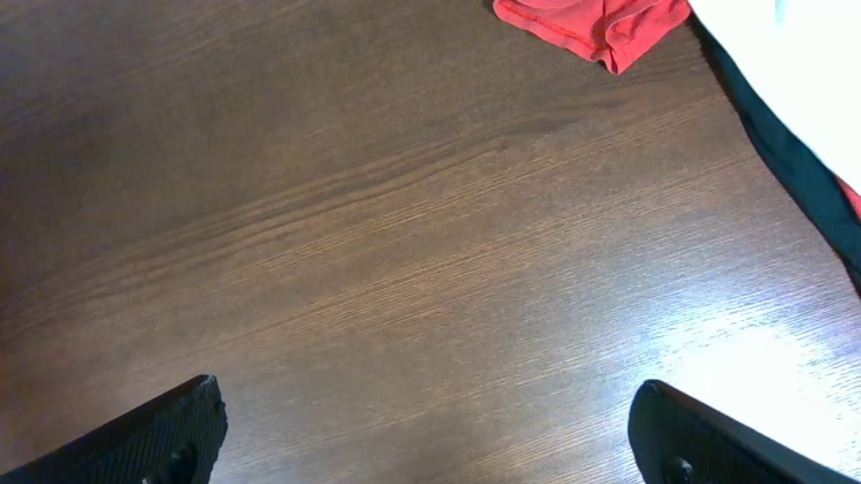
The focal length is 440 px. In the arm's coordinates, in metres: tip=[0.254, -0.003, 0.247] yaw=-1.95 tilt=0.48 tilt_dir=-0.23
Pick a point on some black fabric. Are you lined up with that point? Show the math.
Black fabric: pixel (799, 170)
Where the gripper would land: (452, 300)
Offset right in the image: about 0.268 m
Offset up in the image: about 0.103 m
Image right, in the arm's axes = (cos(yaw), sin(yaw)) = (cos(-1.95), sin(-1.95)) = (-0.370, -0.929)
Image up, in the arm's axes = (-sin(yaw), cos(yaw)) = (0.929, -0.370)
Move = offset right * image right + offset up * image up = 0.268 * (-0.370, -0.929) + 0.103 * (0.929, -0.370) = (-0.003, -0.287) m
Goal = tip + move = (0.254, -0.003) + (-0.003, -0.287) = (0.251, -0.290) m
Length of the move = sqrt((-0.003)^2 + (-0.287)^2) = 0.287 m
Lined up (within 0.02 m)? 0.287 >= 0.02, so no
